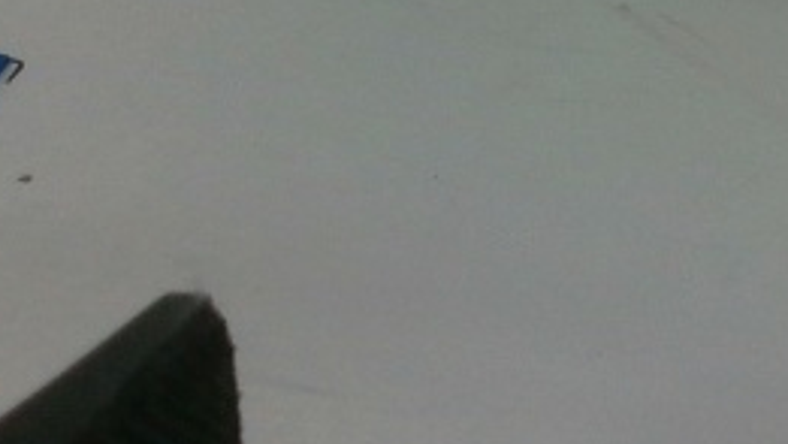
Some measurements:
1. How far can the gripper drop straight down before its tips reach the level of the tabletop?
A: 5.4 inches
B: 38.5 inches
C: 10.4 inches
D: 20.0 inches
A: 5.4 inches
